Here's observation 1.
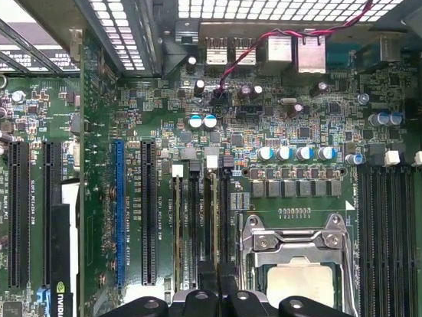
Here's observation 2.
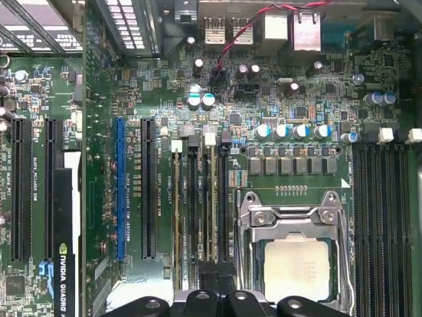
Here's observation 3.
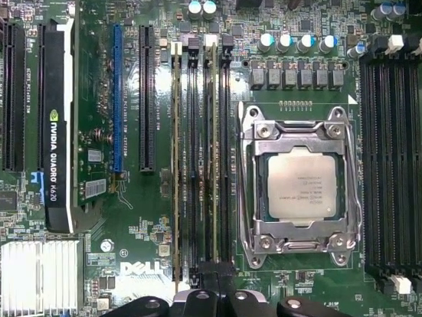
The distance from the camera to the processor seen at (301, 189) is 19.0 centimeters.
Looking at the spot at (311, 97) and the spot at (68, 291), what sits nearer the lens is the spot at (68, 291).
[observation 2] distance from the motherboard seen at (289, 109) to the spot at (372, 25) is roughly 7.1 centimeters
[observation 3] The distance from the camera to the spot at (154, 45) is 18.9 centimeters.
